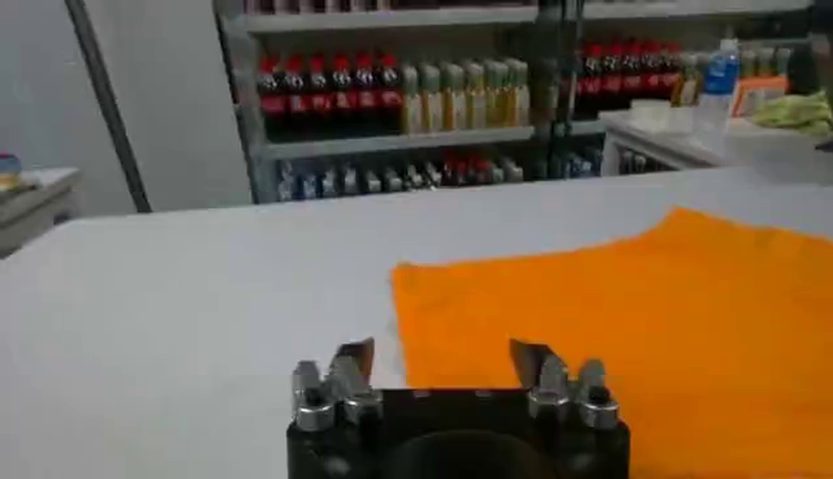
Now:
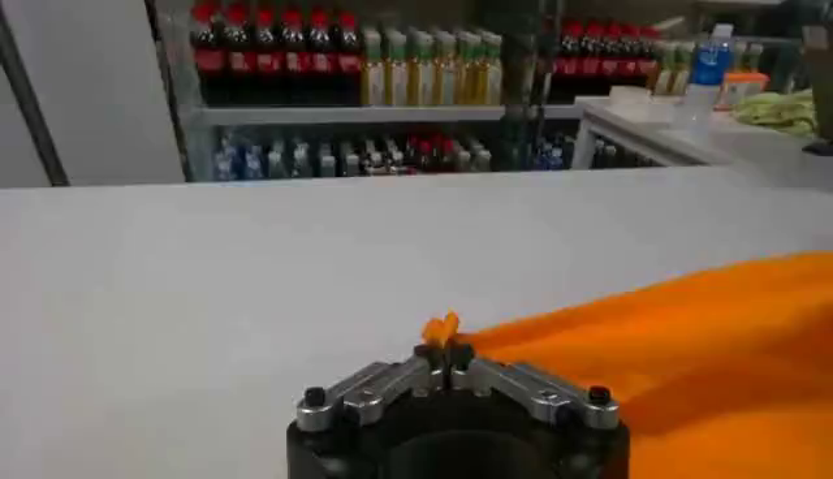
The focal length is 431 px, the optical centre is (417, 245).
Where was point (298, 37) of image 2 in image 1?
[346, 79]
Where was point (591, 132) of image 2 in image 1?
[615, 144]
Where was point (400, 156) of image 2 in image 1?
[438, 177]
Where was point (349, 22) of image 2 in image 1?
[389, 63]
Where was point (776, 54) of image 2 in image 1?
[804, 55]
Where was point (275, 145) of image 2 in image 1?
[328, 172]
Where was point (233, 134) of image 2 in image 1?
[293, 166]
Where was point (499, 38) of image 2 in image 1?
[524, 65]
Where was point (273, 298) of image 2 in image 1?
[346, 280]
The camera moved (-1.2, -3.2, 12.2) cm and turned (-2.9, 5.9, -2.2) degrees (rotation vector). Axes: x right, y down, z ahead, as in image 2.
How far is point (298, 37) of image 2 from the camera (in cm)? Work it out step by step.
In image 1: (346, 79)
Lens distortion: small
Without the rotation = (346, 79) rotated by (2.9, -5.9, 2.2) degrees = (305, 46)
Parallax in y = 46 − 37 = 9 px, too small to triangulate
Estimated depth ≈ 113.0 cm
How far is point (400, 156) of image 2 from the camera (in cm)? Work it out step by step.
In image 1: (438, 177)
Lens distortion: small
Without the rotation = (438, 177) rotated by (2.9, -5.9, 2.2) degrees = (397, 154)
Parallax in x = 397 − 400 = -3 px, too small to triangulate
Estimated depth ≈ 132.5 cm
